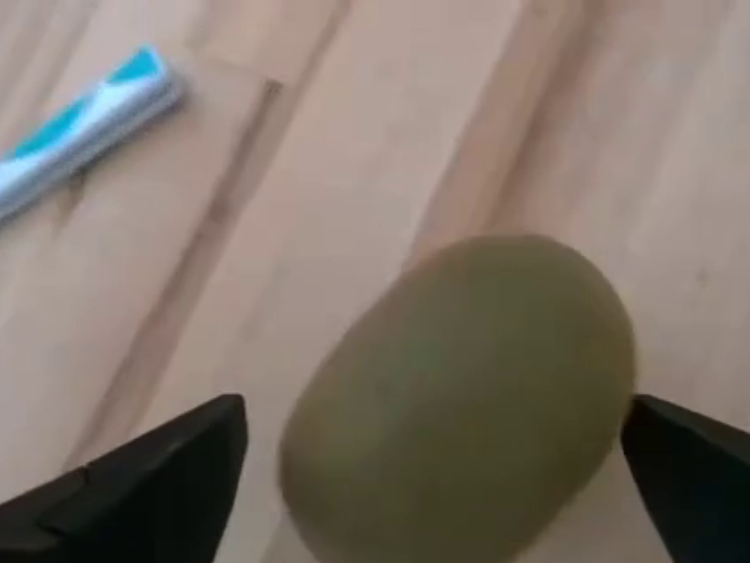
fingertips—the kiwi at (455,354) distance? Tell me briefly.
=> Straight-line range from the fingertips to the kiwi at (455,354): 0.027 meters.
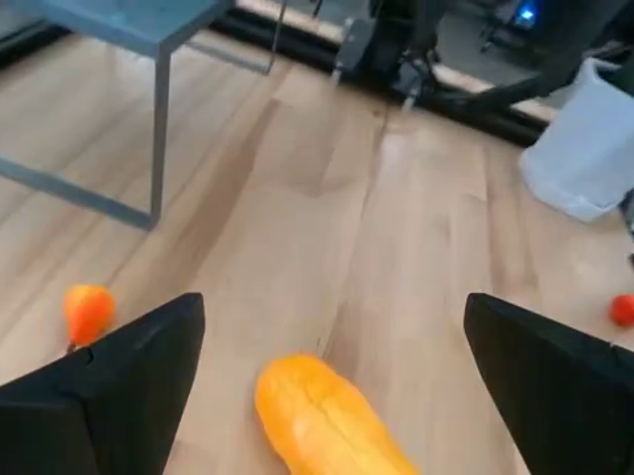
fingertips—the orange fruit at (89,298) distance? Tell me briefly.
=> Straight-line range from the fingertips to the orange fruit at (89,298): 0.202 meters.
